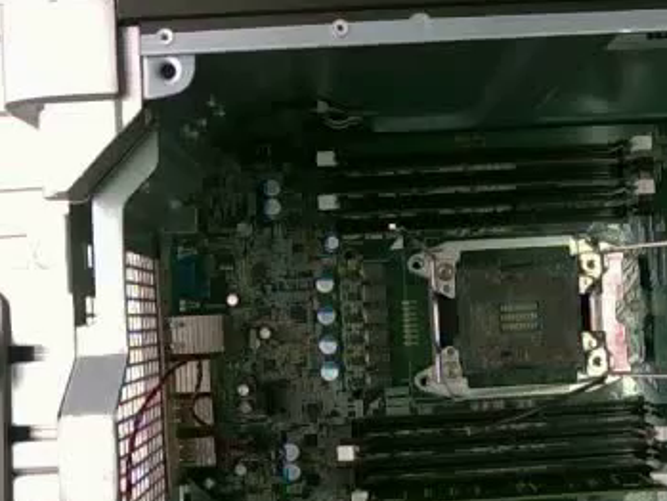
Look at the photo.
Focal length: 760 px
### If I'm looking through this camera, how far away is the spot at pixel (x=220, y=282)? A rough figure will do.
36 cm.

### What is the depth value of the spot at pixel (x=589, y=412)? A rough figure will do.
35 cm.

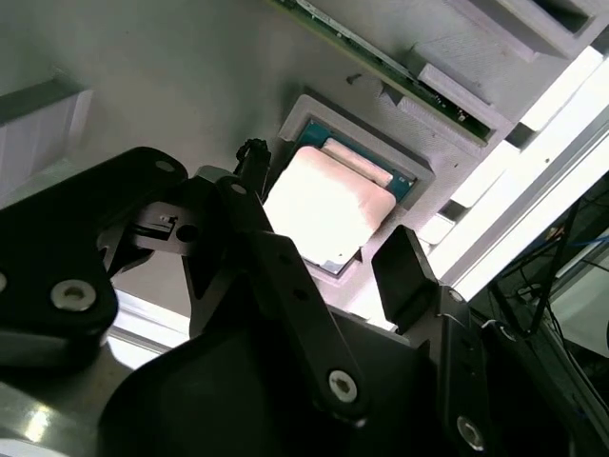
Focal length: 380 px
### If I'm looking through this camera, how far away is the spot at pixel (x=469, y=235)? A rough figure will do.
17 cm.

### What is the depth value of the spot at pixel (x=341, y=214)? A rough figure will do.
14 cm.

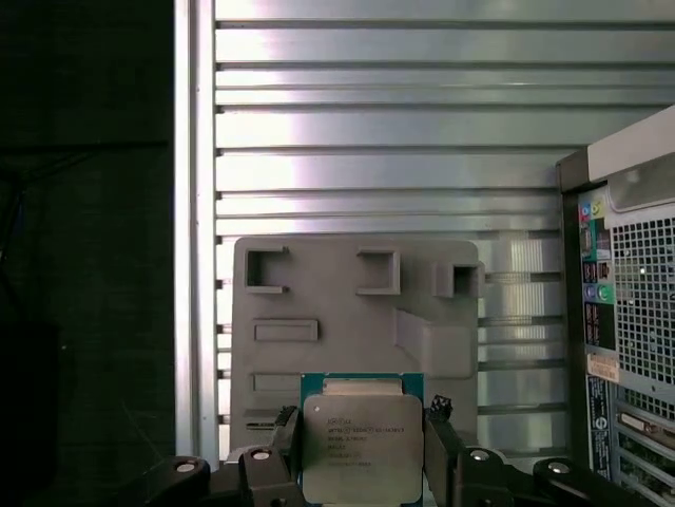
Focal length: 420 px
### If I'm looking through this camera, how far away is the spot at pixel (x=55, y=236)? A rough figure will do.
120 cm.

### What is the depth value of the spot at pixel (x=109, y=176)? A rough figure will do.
121 cm.

